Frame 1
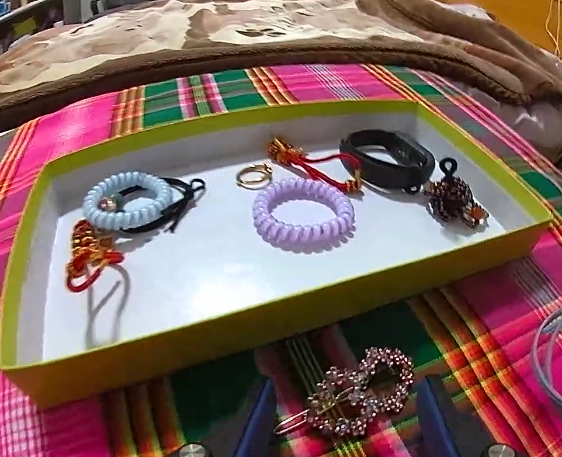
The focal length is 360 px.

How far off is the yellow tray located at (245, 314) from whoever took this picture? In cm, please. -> Approx. 12.0 centimetres.
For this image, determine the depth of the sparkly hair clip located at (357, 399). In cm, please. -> Approx. 11.7 centimetres.
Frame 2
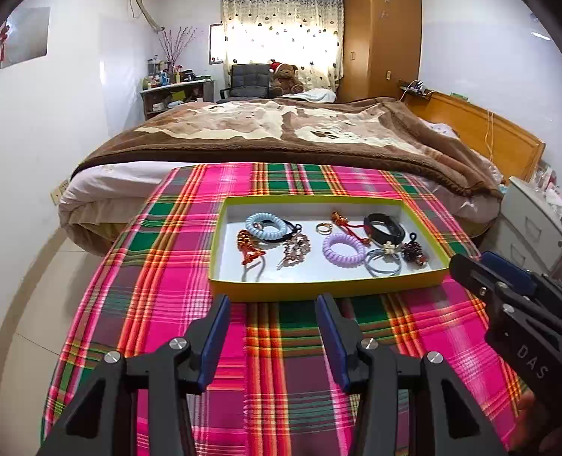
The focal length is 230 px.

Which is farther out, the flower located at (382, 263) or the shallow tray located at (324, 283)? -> The flower.
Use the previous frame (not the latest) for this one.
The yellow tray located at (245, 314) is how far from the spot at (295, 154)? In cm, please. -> Approx. 14.4 centimetres.
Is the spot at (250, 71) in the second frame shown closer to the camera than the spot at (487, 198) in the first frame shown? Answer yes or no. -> No.
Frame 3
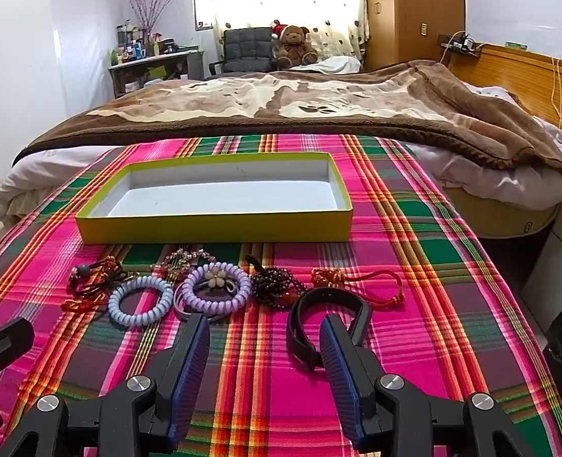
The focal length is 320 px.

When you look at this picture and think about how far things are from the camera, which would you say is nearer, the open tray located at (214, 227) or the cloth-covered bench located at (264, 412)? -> The cloth-covered bench.
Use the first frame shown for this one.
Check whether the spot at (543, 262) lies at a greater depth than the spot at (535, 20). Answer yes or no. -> No.
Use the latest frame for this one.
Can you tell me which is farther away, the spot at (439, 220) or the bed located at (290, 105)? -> The bed located at (290, 105).
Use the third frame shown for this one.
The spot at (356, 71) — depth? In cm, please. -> Approx. 228.4 centimetres.
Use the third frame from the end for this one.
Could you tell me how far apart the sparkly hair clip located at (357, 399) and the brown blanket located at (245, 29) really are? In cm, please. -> Approx. 98.1 centimetres.
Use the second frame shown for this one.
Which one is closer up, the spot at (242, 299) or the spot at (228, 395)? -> The spot at (228, 395).
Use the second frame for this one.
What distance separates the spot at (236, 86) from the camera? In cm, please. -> Approx. 216.7 centimetres.
